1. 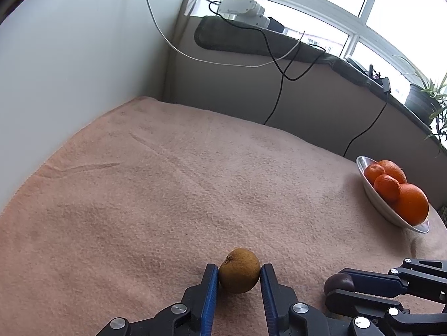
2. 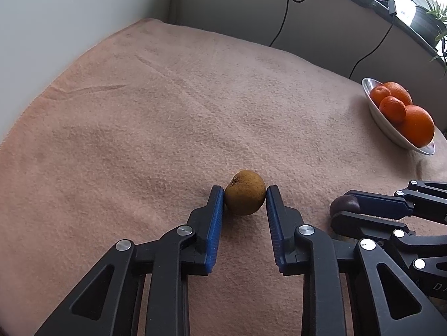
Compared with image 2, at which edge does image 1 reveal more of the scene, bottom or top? Top.
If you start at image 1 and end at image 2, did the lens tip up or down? Down.
